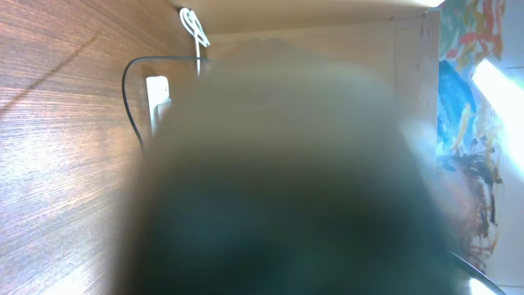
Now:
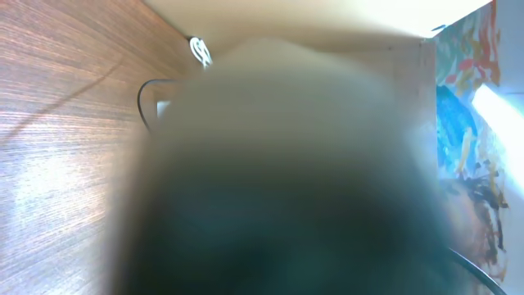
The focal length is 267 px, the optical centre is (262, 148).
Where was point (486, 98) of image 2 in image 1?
[487, 73]
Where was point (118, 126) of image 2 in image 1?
[102, 103]
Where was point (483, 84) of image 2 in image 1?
[484, 59]
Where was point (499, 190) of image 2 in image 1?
[495, 166]
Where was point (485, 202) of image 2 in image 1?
[479, 178]
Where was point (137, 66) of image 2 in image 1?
[122, 38]
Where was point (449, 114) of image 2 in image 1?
[449, 90]
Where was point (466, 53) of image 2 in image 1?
[468, 26]
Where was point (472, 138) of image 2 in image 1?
[471, 114]
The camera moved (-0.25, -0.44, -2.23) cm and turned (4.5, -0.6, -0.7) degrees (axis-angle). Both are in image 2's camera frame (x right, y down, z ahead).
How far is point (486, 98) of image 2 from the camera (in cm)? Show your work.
Same point in image 1: (487, 73)
Lens distortion: small
With the camera's turn undone = (487, 73) rotated by (-4.5, 0.6, 0.7) degrees = (488, 97)
Parallax in x = 488 - 486 = 2 px, too small to triangulate
Estimated depth: about 214.6 cm
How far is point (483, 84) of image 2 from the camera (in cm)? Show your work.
Same point in image 1: (484, 59)
Lens distortion: small
With the camera's turn undone = (484, 59) rotated by (-4.5, 0.6, 0.7) degrees = (485, 84)
Parallax in x = 485 - 483 = 2 px, too small to triangulate
Estimated depth: about 216.7 cm
